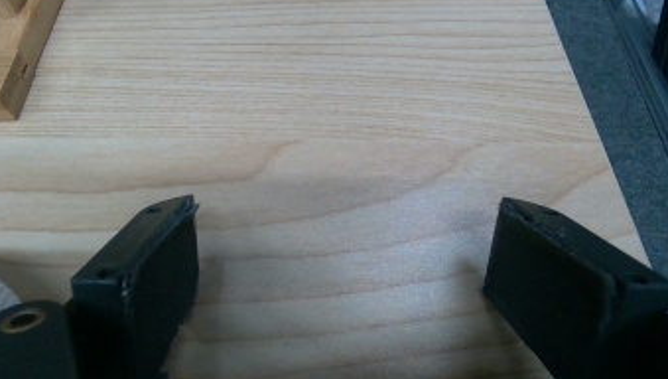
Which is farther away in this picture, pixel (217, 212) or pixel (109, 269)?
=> Pixel (217, 212).
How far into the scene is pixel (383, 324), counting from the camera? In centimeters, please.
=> Roughly 10.0 cm.
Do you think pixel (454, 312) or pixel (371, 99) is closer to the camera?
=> Pixel (454, 312).
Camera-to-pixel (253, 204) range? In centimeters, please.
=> Roughly 11.4 cm.
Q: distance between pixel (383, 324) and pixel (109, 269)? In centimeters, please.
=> Roughly 6.3 cm.
